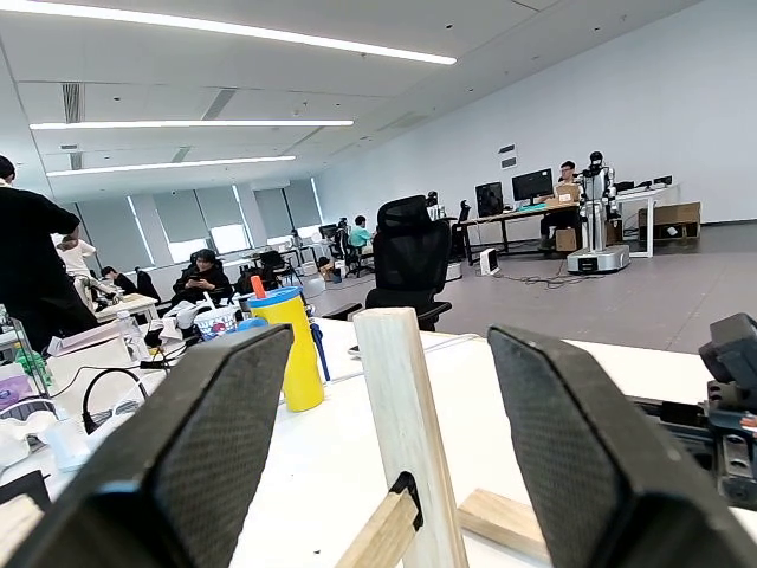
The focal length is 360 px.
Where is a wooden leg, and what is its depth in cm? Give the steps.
Location: (393, 357)
Edges: (380, 446), (439, 434)
Size in pixels = √((439 - 380)² + (446 - 434)²) = 60 px
Actual size ≈ 3.6 cm
Distance = focal length · actual size / size in pixels = 360 · 3.6 / 60 = 21.6 cm
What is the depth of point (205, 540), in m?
0.060
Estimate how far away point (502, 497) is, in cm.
35.0
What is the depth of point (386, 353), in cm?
20.0
